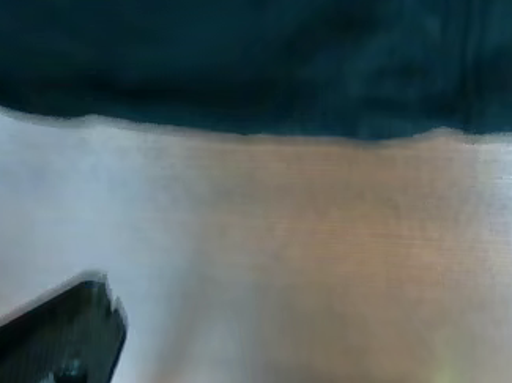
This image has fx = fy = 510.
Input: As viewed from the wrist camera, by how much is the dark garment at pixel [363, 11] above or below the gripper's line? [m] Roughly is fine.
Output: 0.05 metres up
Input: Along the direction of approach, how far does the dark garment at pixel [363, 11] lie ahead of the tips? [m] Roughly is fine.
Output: 0.07 metres
